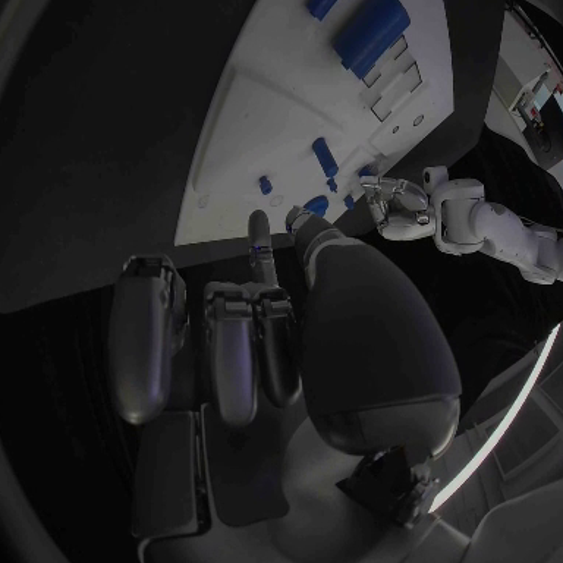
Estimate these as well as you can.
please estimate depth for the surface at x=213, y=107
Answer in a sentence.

The surface at x=213, y=107 appears at a camera distance of 5.1 inches.

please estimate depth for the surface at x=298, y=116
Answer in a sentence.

In this image, the depth of the surface at x=298, y=116 is roughly 6.2 inches.

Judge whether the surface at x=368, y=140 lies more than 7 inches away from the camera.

yes

